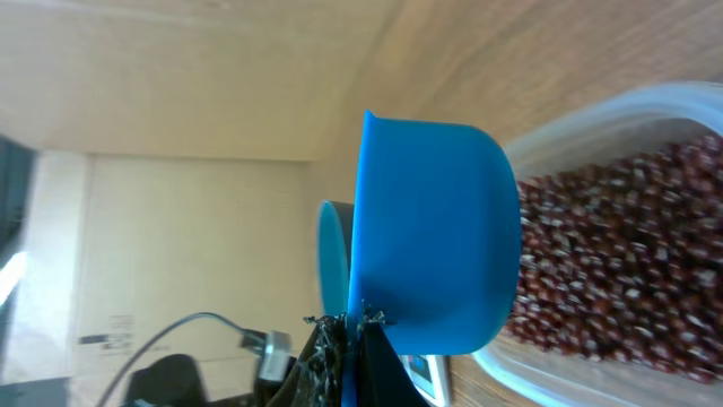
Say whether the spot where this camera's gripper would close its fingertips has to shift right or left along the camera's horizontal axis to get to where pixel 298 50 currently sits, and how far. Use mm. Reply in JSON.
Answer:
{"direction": "left", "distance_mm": 96}

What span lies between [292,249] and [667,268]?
1.142 meters

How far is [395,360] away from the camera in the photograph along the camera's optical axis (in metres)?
0.070

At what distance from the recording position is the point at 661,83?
0.571 feet

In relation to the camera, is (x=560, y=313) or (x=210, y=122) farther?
(x=210, y=122)

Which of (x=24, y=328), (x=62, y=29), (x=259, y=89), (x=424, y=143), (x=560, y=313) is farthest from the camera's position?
(x=24, y=328)

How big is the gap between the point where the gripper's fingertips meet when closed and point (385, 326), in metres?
0.010

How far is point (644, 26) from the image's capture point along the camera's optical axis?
18.1 cm

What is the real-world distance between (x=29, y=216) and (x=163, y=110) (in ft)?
2.043

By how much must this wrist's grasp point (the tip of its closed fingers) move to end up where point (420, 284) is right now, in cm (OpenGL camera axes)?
(1.7, 1.2, -0.6)

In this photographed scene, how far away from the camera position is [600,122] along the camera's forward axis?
0.128 metres

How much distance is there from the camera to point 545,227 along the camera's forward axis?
188 mm

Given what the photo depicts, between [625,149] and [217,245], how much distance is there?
3.831 ft

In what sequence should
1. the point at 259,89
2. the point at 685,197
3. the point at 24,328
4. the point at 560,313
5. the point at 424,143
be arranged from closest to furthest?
the point at 424,143 < the point at 685,197 < the point at 560,313 < the point at 259,89 < the point at 24,328

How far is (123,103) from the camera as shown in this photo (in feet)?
2.488

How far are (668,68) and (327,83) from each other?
59.4cm

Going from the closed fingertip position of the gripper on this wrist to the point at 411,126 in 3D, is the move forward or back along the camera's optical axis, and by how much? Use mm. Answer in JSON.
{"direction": "forward", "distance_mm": 23}

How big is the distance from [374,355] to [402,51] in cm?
45.5

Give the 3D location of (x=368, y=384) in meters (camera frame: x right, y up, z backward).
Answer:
(0.002, -0.032, -0.063)

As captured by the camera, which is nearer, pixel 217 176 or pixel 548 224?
pixel 548 224

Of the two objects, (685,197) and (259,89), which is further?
(259,89)

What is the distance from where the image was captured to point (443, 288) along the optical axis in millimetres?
101

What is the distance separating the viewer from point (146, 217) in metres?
1.117

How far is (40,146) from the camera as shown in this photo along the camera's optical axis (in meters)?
1.021

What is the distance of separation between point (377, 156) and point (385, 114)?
0.431 metres

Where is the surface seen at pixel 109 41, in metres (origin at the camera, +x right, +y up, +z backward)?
(-0.377, 0.243, -0.548)

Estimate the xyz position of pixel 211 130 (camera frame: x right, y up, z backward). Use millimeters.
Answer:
(-374, 182, -932)
